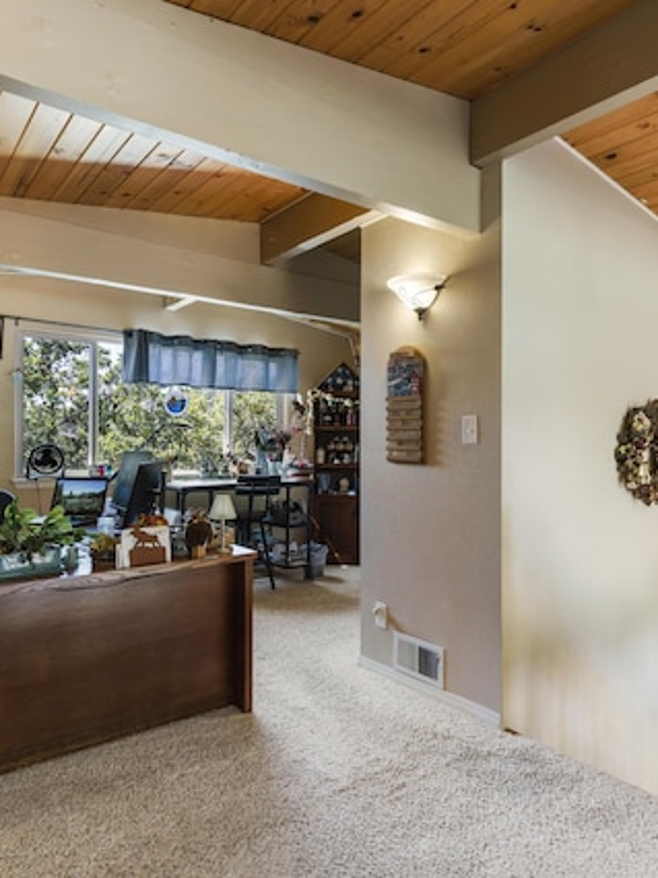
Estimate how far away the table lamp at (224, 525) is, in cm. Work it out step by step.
Edge pixels: (216, 492), (230, 546)
True size ≈ 35.2 cm
Apparent size = √((230 - 216)² + (546 - 492)²) = 56 px
Focal length ≈ 640 px
Depth = focal length × true size / apparent size = 640 × 35.2 / 56 = 402.3 cm
